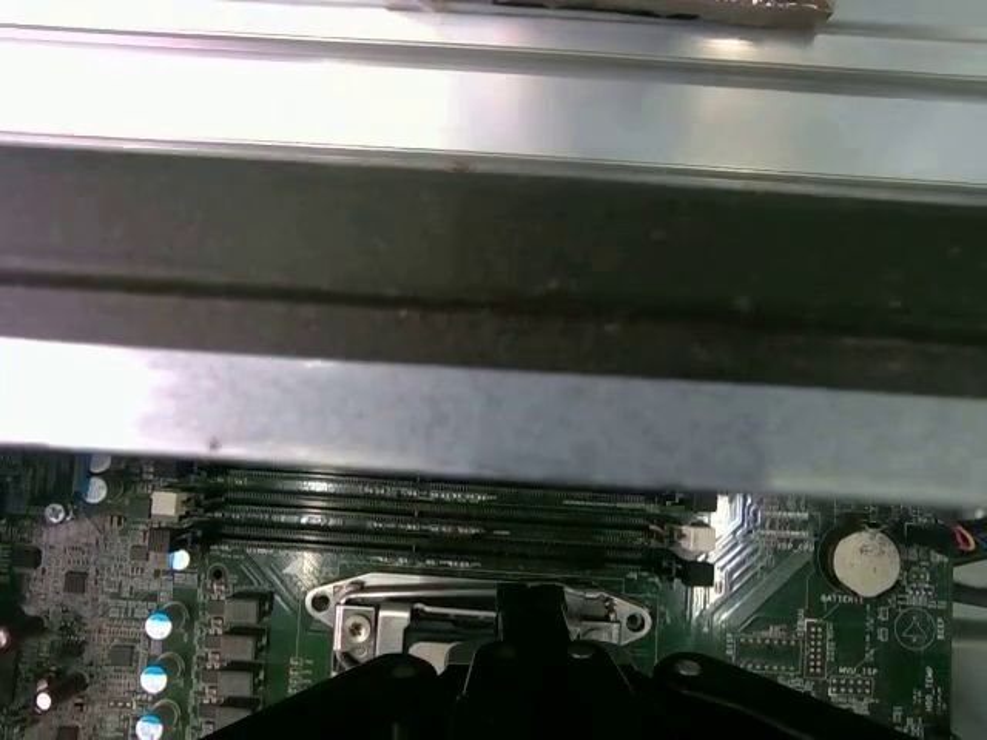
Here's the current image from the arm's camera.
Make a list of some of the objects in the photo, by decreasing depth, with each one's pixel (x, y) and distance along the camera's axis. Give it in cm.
- silver aluminum rail: [887, 97], 21.8 cm
- green motherboard: [168, 598], 18.2 cm

